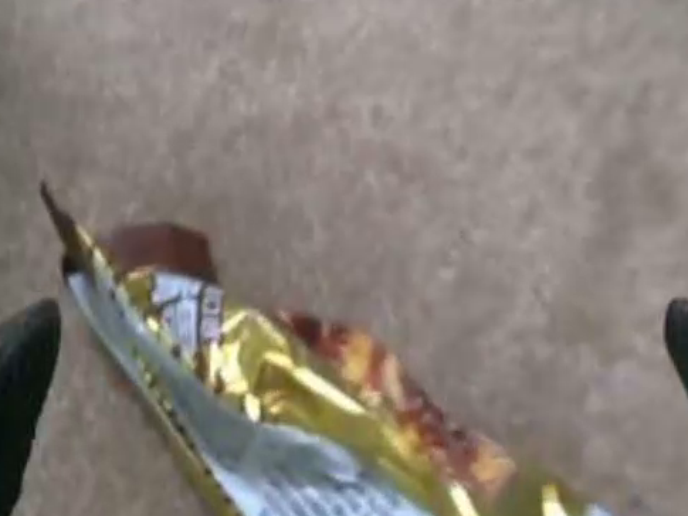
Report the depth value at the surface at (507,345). 240 millimetres
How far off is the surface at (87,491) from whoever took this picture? 217 millimetres
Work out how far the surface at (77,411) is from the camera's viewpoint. 227 millimetres
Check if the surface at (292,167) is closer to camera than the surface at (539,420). no
